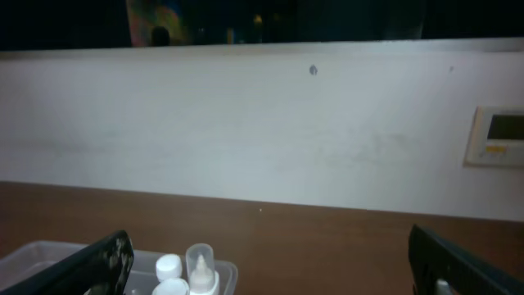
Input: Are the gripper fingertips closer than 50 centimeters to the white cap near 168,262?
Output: Yes.
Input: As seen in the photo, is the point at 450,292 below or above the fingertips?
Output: Below.
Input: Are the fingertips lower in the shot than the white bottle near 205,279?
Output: No.
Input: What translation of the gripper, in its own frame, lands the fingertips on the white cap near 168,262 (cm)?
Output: Left by 11.3 centimeters, down by 19.2 centimeters, forward by 16.3 centimeters.
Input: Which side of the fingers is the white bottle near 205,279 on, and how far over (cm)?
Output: Left by 6.2 centimeters.
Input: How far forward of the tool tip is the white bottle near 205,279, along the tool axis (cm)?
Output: About 13.6 centimeters.
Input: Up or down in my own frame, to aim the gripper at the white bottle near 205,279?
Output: Down.
